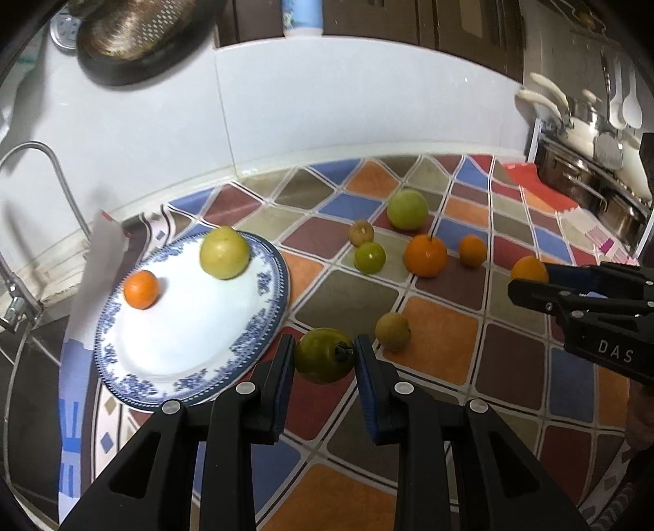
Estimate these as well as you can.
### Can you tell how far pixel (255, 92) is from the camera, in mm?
270

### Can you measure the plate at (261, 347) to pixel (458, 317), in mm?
162

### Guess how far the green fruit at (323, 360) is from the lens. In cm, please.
10.4

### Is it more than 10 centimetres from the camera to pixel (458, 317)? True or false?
true

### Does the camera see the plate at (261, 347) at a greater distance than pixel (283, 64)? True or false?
false

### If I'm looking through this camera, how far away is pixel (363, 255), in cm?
22.6

